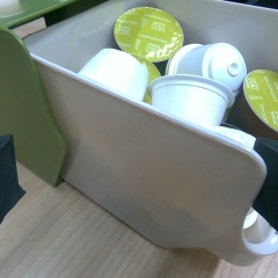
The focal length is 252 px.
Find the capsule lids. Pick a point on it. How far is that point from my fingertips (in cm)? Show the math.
Where the fingertips would meet: at (129, 155), depth ≈ 11.4 cm
Capsule lids: at (148, 33), depth ≈ 18.8 cm
Ahead = object depth - fingertip depth = 18.8 - 11.4 = 7.4 cm
Right of the fingertips ≈ 2.1 cm
Down from the fingertips ≈ -8.7 cm
Distance = √(ahead² + right² + down²) = √(7.4² + 2.1² + (-8.7)²) = 11.6 cm
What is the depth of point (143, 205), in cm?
13.8
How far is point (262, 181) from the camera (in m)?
0.073
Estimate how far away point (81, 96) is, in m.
0.103
